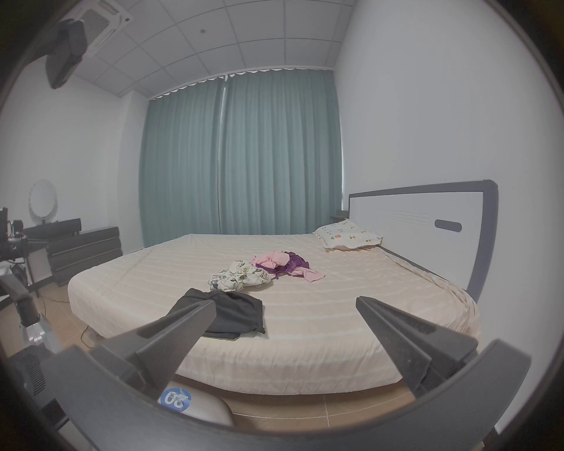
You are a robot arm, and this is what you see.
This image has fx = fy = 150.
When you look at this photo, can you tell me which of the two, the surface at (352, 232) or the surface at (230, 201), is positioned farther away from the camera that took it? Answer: the surface at (230, 201)
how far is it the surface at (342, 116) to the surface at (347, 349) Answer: approx. 2324 mm
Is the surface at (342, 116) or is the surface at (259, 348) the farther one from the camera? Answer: the surface at (342, 116)
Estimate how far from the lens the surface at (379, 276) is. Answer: approx. 637 mm
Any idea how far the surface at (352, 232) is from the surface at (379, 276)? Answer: approx. 538 mm
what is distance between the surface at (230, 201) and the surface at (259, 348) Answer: approx. 1907 mm
